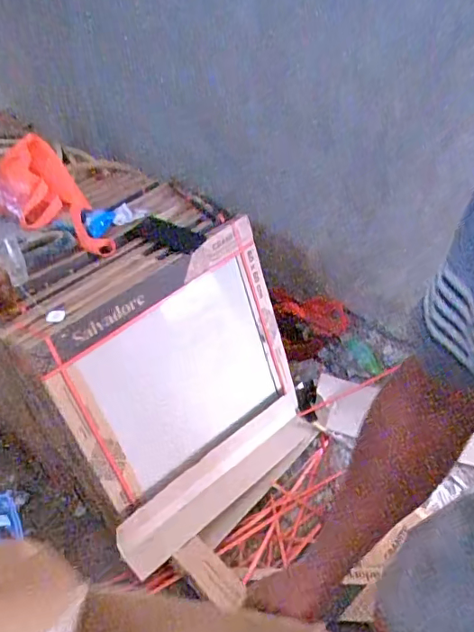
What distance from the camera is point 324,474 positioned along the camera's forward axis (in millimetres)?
1216

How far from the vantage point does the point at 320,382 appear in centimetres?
141.0

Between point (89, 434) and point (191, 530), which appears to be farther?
point (191, 530)

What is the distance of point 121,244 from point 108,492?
1.667 ft

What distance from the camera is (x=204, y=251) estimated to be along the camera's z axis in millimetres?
1065

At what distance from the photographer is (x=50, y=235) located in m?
1.008

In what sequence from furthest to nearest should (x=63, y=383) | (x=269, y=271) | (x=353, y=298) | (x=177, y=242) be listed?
(x=353, y=298)
(x=269, y=271)
(x=177, y=242)
(x=63, y=383)

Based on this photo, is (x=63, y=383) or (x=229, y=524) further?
(x=229, y=524)

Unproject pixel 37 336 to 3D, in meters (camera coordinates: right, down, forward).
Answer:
(-0.345, 0.035, 0.873)

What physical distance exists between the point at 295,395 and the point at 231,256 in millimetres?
447

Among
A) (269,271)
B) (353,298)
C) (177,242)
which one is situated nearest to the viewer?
(177,242)

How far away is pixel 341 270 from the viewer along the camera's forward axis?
4.577 ft

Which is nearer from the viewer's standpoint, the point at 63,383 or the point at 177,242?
the point at 63,383

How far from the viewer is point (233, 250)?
3.734ft

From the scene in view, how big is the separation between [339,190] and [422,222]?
298mm

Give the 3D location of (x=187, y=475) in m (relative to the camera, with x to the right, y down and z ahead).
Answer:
(-0.110, 0.358, 1.129)

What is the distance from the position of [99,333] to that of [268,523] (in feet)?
1.898

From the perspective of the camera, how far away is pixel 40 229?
1.019m

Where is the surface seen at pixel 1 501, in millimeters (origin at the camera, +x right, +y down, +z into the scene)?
(-446, 352, 954)

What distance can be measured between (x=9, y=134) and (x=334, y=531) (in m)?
1.183

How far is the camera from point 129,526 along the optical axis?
1047mm

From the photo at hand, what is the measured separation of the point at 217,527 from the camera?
3.740 feet

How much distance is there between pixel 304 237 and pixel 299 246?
26 mm
